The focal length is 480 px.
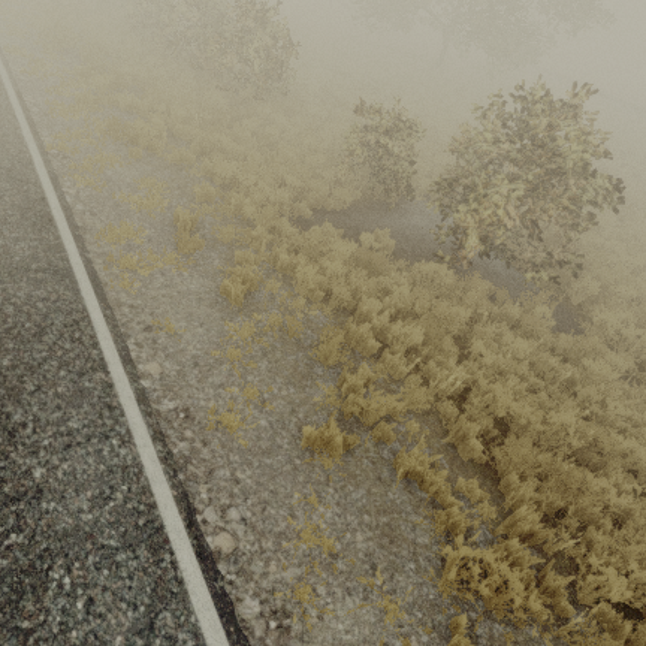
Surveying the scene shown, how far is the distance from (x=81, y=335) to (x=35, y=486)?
209 centimetres

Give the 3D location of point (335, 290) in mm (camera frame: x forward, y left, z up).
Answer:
(8051, -182, 547)

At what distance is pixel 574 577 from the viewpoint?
5349 mm

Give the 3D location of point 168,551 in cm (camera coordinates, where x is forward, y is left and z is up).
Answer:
(422, 139, -203)

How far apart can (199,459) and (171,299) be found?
2790mm

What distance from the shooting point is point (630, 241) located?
49.0ft

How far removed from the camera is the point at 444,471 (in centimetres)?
572

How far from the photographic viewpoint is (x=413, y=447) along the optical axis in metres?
6.30

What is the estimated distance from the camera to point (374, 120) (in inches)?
460

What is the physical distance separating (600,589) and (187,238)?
703 centimetres

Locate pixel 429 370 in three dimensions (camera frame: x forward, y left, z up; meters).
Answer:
(7.67, -1.63, -0.72)

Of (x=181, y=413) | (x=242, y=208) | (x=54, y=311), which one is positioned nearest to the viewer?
(x=181, y=413)

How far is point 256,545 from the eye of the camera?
4.69 meters

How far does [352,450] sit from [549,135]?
25.5ft

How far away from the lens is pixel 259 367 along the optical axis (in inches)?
257

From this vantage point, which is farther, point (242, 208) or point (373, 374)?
point (242, 208)

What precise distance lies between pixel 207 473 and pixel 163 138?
8545 millimetres

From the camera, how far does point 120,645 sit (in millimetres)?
3570

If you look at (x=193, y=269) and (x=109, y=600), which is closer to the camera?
(x=109, y=600)

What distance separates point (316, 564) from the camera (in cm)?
468

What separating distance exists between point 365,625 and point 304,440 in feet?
6.18

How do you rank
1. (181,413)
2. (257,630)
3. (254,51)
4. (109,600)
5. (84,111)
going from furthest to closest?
1. (254,51)
2. (84,111)
3. (181,413)
4. (257,630)
5. (109,600)

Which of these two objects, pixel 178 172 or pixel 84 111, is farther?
pixel 84 111
